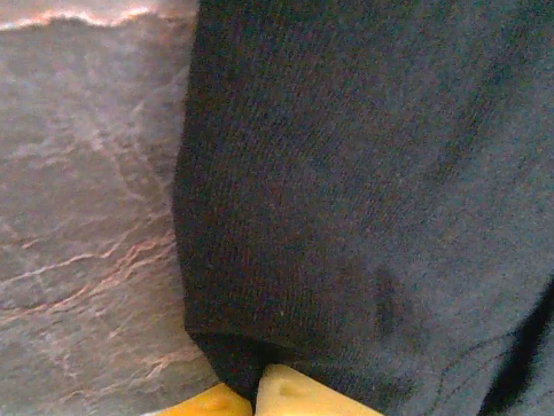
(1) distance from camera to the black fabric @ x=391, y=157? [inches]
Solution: 3.0 inches
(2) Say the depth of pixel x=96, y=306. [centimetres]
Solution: 7.1 centimetres
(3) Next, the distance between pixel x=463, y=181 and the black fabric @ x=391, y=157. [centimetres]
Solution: 2.1 centimetres
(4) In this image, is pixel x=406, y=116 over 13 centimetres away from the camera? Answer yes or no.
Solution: No
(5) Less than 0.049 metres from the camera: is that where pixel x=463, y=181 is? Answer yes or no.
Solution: No
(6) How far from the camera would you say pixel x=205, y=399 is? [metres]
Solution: 0.080 metres
